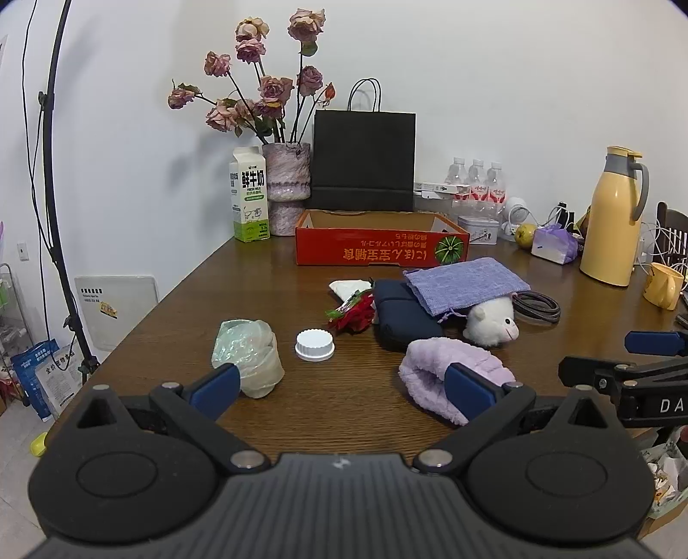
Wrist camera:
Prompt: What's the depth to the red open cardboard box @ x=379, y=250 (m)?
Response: 0.579 m

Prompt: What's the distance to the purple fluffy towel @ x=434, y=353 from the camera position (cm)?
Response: 23.9 cm

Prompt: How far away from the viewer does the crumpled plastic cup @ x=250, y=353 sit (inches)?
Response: 9.8 in

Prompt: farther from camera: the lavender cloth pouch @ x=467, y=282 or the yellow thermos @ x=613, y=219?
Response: The yellow thermos

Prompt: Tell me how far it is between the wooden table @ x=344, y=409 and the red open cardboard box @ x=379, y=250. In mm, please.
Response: 371 mm

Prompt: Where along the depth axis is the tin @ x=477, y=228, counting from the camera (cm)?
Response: 77.9 cm

